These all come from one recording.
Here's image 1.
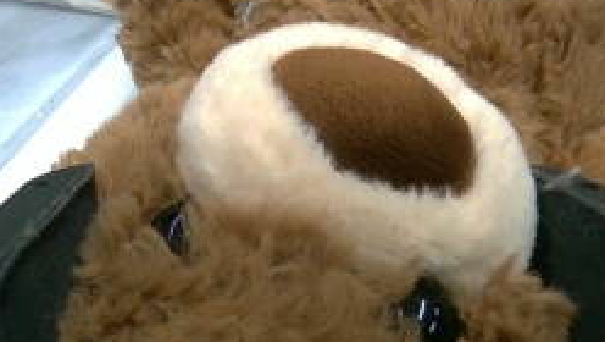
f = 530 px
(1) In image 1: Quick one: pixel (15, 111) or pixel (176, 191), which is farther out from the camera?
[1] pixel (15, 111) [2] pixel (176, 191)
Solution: 1
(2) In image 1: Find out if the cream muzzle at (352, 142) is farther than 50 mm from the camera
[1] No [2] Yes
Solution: 2
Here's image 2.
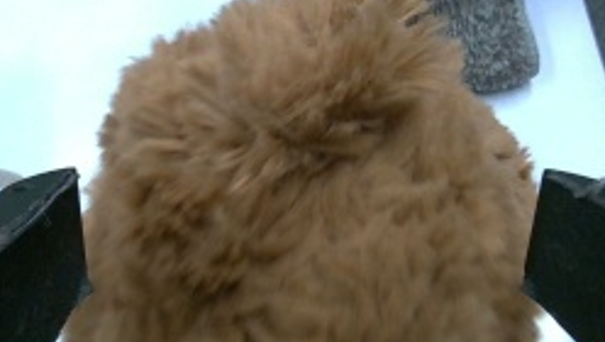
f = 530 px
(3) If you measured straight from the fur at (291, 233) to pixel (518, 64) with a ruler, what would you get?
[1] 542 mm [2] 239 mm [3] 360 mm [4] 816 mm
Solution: 2
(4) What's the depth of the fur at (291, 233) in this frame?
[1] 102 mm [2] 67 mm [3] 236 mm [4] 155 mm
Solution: 1
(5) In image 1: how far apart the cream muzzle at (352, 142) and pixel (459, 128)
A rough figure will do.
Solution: 18 mm.
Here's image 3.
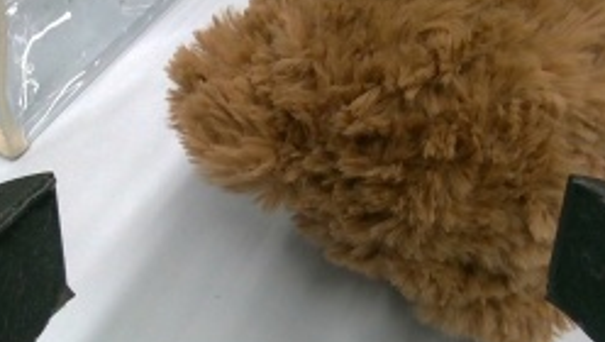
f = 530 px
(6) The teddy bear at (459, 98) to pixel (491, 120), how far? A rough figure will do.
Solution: 8 mm.
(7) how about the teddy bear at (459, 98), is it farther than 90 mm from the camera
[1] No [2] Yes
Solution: 2
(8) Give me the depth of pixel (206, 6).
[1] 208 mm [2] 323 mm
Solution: 2
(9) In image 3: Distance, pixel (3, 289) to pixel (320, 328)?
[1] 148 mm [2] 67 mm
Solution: 1
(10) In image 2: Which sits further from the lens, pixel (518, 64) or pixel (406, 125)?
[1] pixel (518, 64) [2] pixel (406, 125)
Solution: 1
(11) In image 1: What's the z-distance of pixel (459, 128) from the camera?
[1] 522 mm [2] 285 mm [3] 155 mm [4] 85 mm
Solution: 4
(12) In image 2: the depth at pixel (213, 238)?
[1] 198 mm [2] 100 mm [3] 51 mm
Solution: 2
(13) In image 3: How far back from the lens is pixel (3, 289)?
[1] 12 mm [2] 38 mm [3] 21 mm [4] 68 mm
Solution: 4
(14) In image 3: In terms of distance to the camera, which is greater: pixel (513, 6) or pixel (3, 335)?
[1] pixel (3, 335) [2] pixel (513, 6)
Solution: 2
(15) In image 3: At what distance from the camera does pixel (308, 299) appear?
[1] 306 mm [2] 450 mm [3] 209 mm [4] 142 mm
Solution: 3
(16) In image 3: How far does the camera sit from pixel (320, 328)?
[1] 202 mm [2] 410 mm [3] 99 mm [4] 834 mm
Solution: 1
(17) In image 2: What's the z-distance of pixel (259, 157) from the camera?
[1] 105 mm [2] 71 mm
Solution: 1
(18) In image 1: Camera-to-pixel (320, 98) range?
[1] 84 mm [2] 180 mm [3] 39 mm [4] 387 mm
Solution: 1
